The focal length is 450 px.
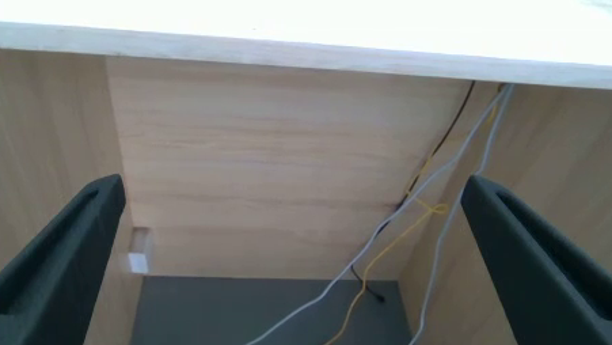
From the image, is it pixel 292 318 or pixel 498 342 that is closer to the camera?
pixel 498 342

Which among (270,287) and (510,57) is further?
(270,287)

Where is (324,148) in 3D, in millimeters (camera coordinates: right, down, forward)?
(39, -48, 990)

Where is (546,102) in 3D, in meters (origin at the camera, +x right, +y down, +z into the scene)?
(0.398, -0.114, 0.815)

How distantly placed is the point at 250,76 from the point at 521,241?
2.583ft

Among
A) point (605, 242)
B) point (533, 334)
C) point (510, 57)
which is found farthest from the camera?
point (605, 242)

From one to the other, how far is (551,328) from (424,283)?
113.6cm

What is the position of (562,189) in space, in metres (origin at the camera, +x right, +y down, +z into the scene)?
(0.403, 0.029, 0.765)

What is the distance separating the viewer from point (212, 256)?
1191mm

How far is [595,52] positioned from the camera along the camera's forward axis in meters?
0.326

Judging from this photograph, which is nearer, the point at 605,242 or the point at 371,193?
the point at 605,242

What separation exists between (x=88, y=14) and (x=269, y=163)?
73.5 centimetres

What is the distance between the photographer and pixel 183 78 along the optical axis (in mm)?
842

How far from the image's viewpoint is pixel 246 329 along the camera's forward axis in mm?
1160

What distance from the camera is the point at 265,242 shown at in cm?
117.7

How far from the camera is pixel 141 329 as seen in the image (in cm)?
111.8

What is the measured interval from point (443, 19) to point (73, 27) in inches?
9.59

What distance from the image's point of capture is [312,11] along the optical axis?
322 millimetres

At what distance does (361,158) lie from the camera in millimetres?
1019

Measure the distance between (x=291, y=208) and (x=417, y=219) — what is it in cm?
31.7

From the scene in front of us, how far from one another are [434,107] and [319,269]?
556 millimetres

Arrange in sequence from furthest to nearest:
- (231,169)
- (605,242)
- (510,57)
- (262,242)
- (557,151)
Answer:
(262,242) > (231,169) > (557,151) > (605,242) > (510,57)

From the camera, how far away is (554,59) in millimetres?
309
